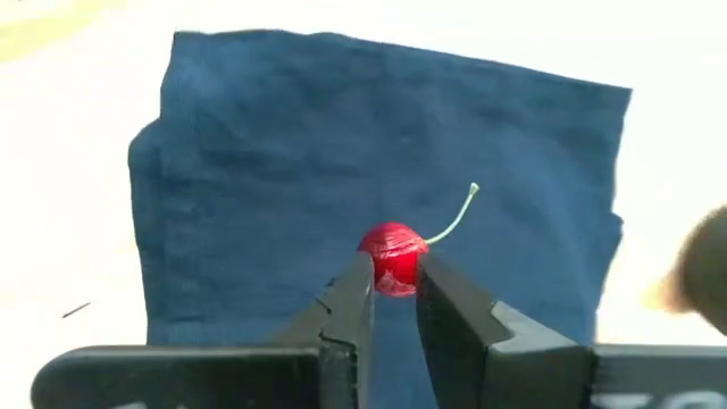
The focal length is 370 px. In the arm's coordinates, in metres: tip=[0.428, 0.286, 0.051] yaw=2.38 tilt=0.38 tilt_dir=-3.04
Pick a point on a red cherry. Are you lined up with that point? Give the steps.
Red cherry: at (393, 258)
Where the gripper would land: (399, 272)
Error right in the picture ≈ -0.003 m
Error up in the picture ≈ 0.005 m
Picture right, in the arm's axes = (cos(yaw), sin(yaw)) = (cos(2.38), sin(2.38)) = (-0.724, 0.690)
Picture up, in the arm's axes = (-sin(yaw), cos(yaw)) = (-0.690, -0.724)
Move = error right × picture right + error up × picture up = -0.003 × (-0.724, 0.690) + 0.005 × (-0.690, -0.724) = (-0.001, -0.006) m
Target = tip + move = (0.428, 0.286) + (-0.001, -0.006) = (0.427, 0.280) m
Distance to move = √((-0.001)² + (-0.006)²) = 0.006 m
Lined up (within 0.02 m)? 0.006 < 0.02, so yes
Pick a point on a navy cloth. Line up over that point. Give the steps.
Navy cloth: at (375, 170)
Where the gripper would land: (399, 272)
Error right in the picture ≈ 0.005 m, after correcting for the viewing angle (in raw pixels, the point is left of the landing spot)
Error up in the picture ≈ 0.031 m
Picture right, in the arm's axes = (cos(yaw), sin(yaw)) = (cos(2.38), sin(2.38)) = (-0.724, 0.690)
Picture up, in the arm's axes = (-sin(yaw), cos(yaw)) = (-0.690, -0.724)
Move = error right × picture right + error up × picture up = 0.005 × (-0.724, 0.690) + 0.031 × (-0.690, -0.724) = (-0.025, -0.019) m
Target = tip + move = (0.428, 0.286) + (-0.025, -0.019) = (0.403, 0.267) m
Distance to move = √((-0.025)² + (-0.019)²) = 0.031 m
Lined up already (within 0.02 m)? 0.031 ≥ 0.02, so no
